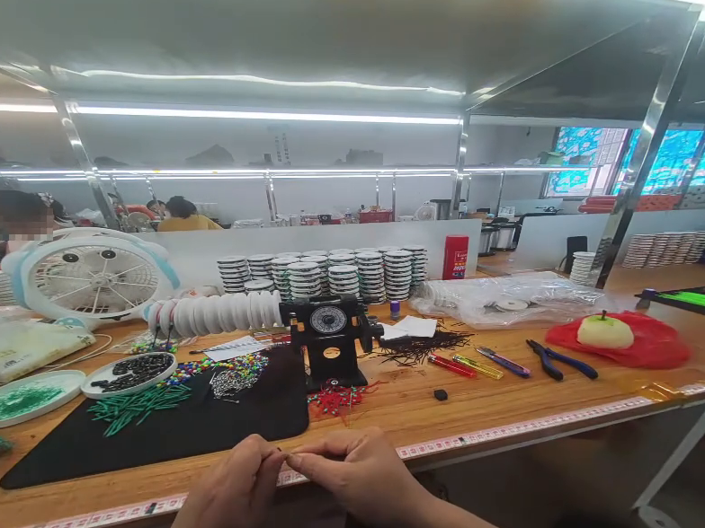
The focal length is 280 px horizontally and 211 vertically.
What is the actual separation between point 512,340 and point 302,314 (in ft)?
1.314

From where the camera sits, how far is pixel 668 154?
120.47 inches

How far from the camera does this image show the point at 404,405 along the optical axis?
0.356 metres

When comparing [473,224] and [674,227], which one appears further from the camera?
[674,227]

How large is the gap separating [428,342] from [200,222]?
2239 millimetres

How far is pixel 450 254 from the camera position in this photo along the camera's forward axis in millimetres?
836

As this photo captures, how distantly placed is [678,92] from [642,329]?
0.538 metres

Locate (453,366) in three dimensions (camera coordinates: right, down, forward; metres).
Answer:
(0.162, 0.221, 0.433)

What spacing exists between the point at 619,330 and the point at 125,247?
3.201 feet

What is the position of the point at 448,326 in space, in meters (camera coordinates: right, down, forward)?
(0.207, 0.181, 0.587)

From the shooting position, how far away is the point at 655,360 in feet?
1.378

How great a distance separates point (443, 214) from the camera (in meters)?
1.333

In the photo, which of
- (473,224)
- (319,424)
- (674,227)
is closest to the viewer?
(319,424)

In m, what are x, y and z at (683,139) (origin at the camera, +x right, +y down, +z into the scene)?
(3.501, -1.740, 2.963)

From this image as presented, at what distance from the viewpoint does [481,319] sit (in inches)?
21.50

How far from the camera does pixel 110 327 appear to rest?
62.4cm

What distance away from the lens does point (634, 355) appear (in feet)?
1.409

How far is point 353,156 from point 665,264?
2626mm

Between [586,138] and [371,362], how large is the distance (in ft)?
17.600

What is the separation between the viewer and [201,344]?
55.7 cm

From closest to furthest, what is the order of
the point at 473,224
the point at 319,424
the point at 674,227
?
the point at 319,424 → the point at 473,224 → the point at 674,227
